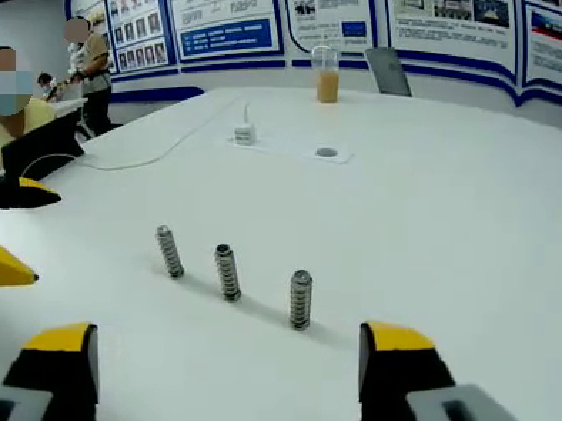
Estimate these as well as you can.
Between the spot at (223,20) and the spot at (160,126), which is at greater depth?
The spot at (223,20)

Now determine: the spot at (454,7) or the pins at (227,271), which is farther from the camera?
The spot at (454,7)

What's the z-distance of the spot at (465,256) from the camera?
0.286 metres

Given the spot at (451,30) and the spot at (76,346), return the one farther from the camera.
The spot at (451,30)

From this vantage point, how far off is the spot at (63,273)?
0.284 metres

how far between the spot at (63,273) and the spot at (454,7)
2.265 metres

